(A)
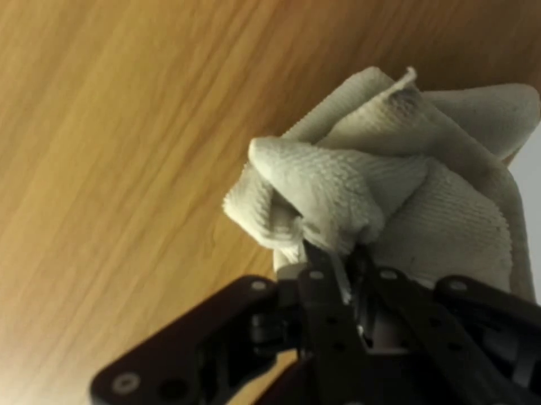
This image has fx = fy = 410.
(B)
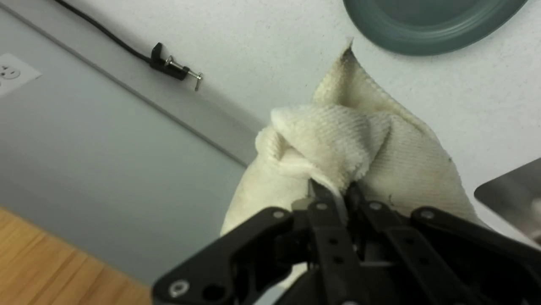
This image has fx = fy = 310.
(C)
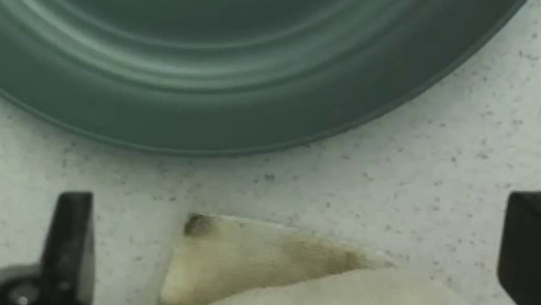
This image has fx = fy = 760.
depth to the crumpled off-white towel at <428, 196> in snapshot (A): 159 millimeters
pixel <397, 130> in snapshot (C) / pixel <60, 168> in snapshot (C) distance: 135 millimeters
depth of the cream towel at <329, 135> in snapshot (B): 145 millimeters
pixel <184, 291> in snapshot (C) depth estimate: 318 millimeters
